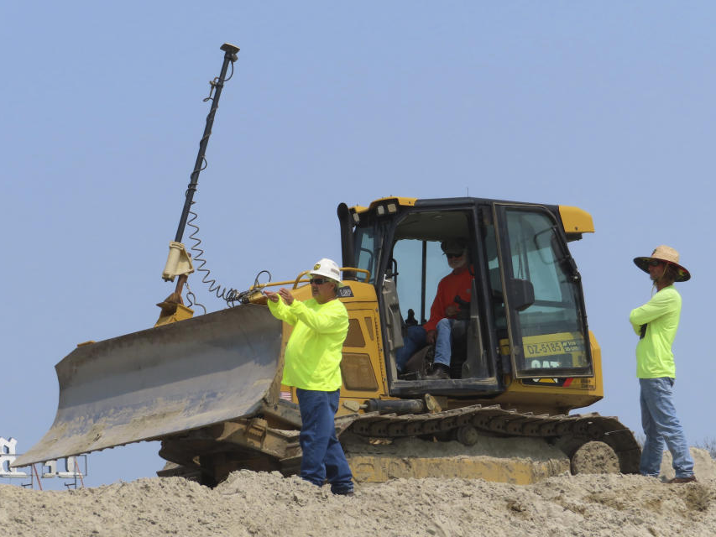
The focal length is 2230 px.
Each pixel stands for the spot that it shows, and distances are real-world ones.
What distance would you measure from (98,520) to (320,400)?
2.71 meters

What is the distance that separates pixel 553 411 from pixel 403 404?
10.8 feet

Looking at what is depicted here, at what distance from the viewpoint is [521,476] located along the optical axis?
792 inches

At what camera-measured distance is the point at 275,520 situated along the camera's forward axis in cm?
1411

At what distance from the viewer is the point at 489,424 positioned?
19976 millimetres

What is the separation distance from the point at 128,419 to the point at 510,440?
354 cm

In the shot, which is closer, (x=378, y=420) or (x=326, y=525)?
(x=326, y=525)

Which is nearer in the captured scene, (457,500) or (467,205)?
(457,500)

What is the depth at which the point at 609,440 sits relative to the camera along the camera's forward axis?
21.5 meters

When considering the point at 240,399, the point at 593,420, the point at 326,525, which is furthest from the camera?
the point at 593,420

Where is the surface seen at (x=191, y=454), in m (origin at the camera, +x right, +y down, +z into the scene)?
(-1.47, 1.65, 19.73)

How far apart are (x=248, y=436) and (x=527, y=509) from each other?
2.46 m

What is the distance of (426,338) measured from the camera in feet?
66.4

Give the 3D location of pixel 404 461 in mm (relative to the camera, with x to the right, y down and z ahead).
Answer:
(390, 1628, 18826)

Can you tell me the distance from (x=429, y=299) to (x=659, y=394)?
3.71 metres

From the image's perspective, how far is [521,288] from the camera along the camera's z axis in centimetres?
2024

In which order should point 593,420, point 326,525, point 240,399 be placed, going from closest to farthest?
1. point 326,525
2. point 240,399
3. point 593,420

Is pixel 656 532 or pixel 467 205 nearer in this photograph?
pixel 656 532

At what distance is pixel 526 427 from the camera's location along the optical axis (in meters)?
20.4

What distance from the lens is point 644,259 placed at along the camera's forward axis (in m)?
19.8

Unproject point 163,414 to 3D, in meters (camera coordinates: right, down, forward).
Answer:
(-1.65, 1.24, 18.90)

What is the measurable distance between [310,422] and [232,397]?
209 cm

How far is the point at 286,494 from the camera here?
1493 centimetres
